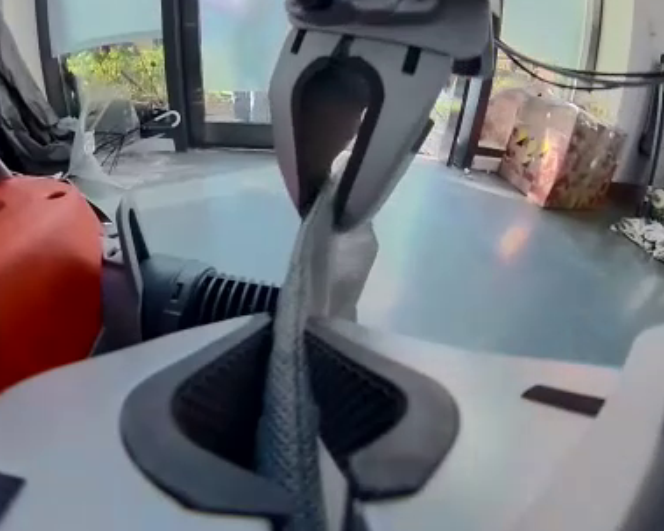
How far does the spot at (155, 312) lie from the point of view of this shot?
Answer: 11.5 centimetres.
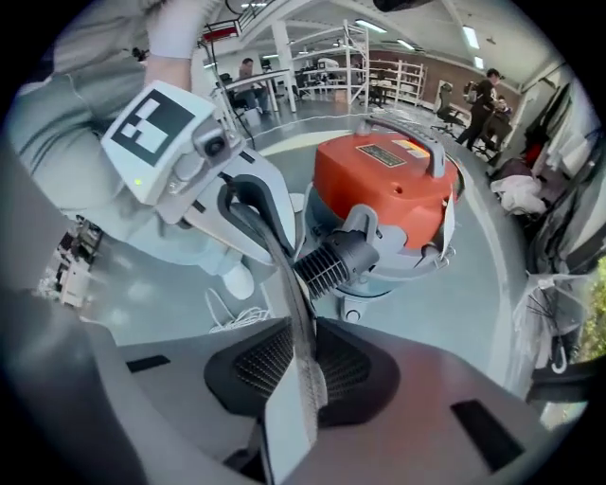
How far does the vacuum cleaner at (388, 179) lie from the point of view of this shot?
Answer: 12.7 centimetres.
